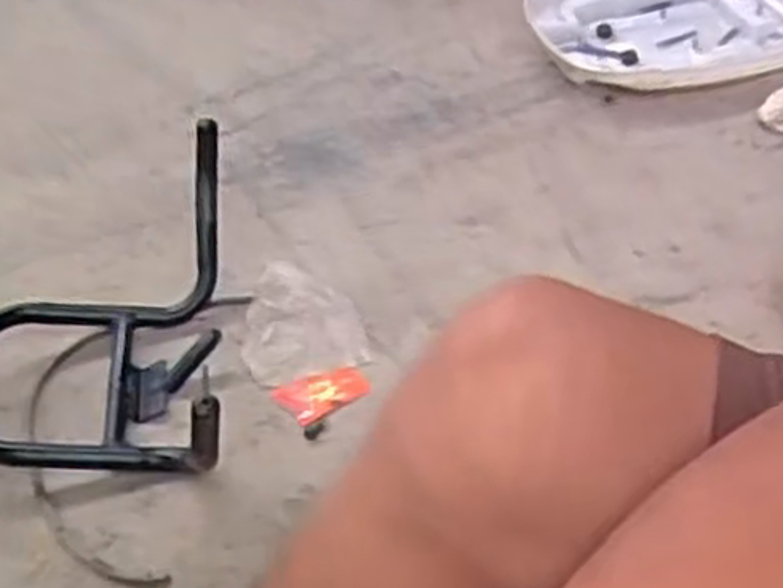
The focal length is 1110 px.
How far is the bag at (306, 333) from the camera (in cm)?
98.2
